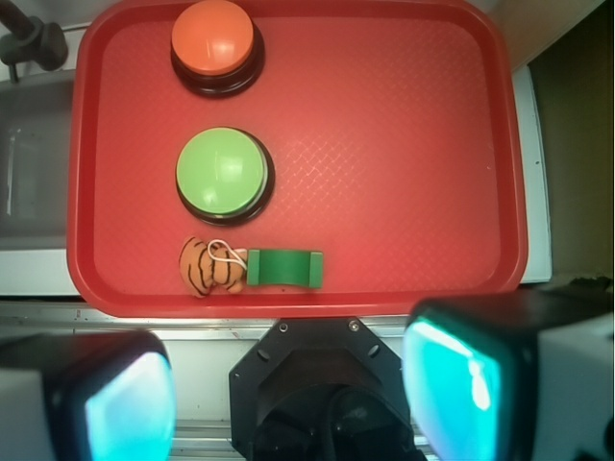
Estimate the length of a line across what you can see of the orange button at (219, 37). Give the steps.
Real span ~ 7.0 cm
Endpoints: (172, 37), (253, 37)
Span in the image = 253 - 172 = 81 px
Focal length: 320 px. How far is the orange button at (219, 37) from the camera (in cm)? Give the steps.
Distance from the camera = focal length * real span / span in the image = 320 * 7.0 / 81 = 27.7 cm
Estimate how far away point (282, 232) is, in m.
0.286
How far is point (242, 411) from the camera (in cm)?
25.7
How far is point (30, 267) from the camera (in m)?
0.282
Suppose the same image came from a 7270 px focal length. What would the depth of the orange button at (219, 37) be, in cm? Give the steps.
Distance from the camera = focal length * real span / span in the image = 7270 * 7.0 / 81 = 628.3 cm
